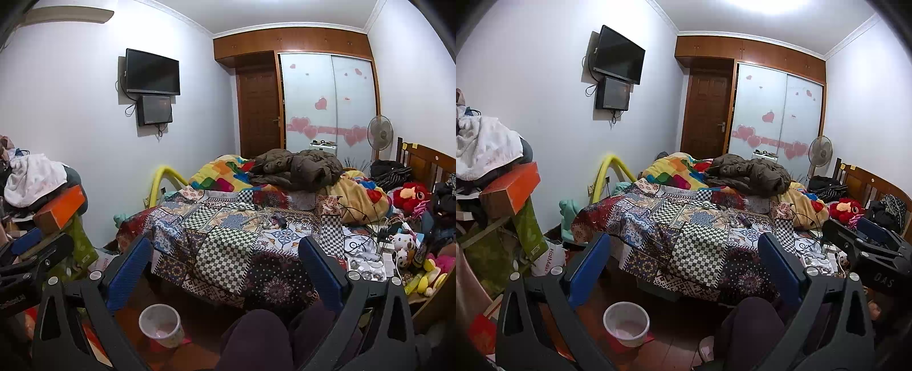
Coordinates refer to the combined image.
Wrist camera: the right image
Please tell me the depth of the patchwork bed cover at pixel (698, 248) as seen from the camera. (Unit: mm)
Approximately 636 mm.
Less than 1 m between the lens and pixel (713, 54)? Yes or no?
No.
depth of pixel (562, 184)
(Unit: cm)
Approximately 109.8 cm.
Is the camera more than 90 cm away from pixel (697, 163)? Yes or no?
Yes.
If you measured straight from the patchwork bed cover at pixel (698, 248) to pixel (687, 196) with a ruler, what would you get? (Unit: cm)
Approximately 48.6 cm.
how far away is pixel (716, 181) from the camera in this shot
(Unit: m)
Approximately 1.129 m.
